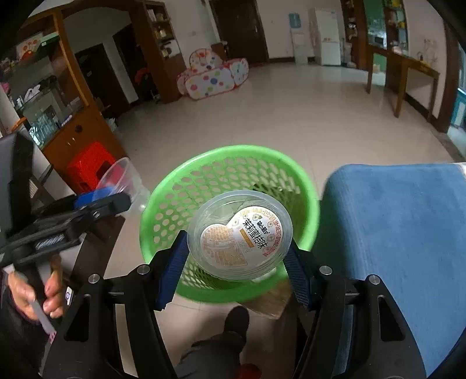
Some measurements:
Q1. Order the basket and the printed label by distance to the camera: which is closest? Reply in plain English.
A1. Should be the printed label.

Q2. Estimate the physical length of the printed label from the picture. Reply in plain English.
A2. Looks like 5.0 centimetres.

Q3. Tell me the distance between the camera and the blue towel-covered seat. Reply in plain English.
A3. 14.4 centimetres, roughly.

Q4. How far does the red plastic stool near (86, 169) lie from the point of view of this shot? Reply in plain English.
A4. The camera is 94.6 centimetres from the red plastic stool near (86, 169).

